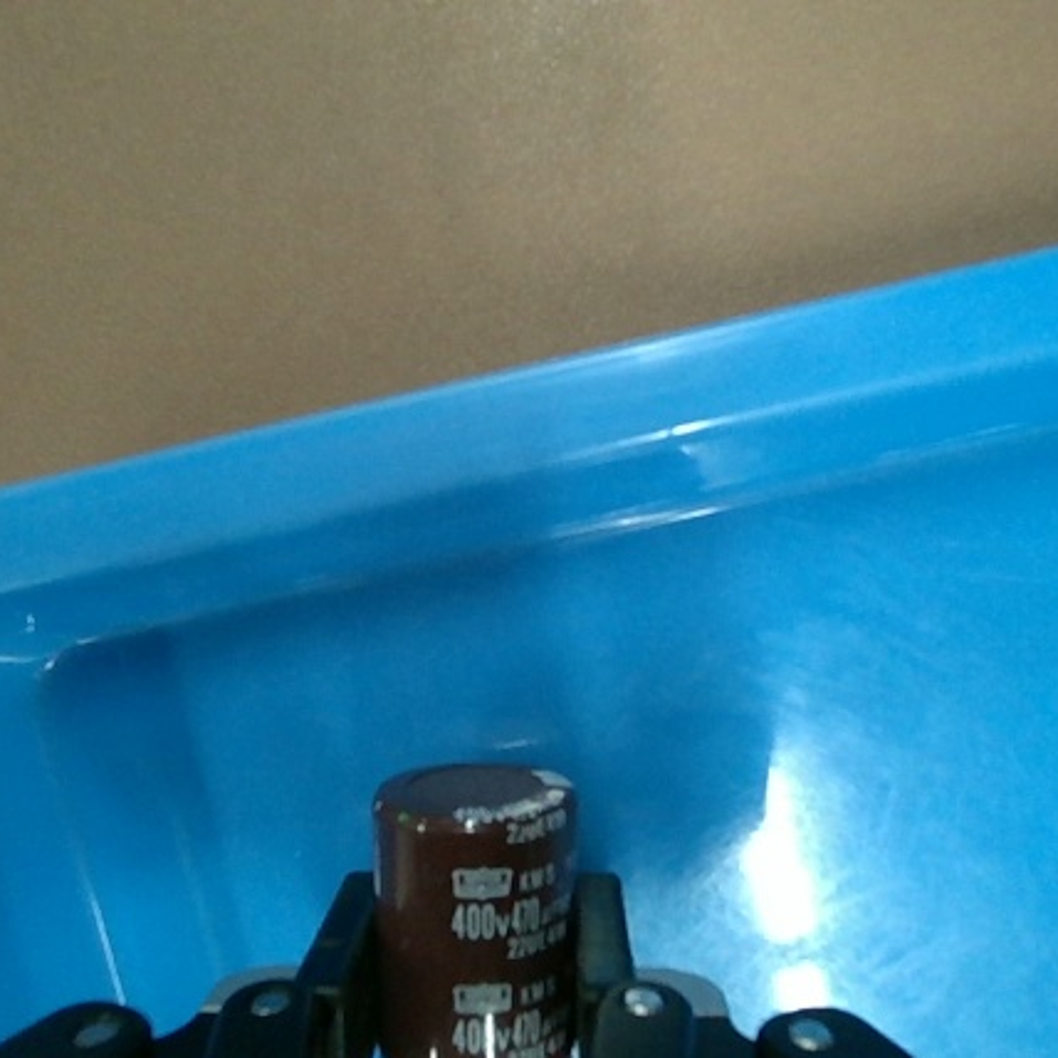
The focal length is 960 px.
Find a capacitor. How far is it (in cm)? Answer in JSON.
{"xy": [473, 952], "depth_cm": 12.9}
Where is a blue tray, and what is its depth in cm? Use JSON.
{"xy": [236, 532], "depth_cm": 12.7}
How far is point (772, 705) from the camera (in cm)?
15.7
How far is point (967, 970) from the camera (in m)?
0.16
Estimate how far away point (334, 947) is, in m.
0.14
